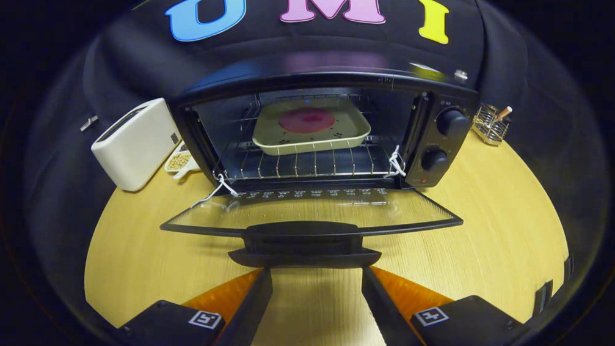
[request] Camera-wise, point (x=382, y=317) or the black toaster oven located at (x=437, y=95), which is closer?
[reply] point (x=382, y=317)
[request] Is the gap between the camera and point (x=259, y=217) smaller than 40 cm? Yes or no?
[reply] yes
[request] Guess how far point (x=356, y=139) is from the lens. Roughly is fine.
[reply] 28 cm
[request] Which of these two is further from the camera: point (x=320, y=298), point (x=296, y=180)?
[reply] point (x=296, y=180)
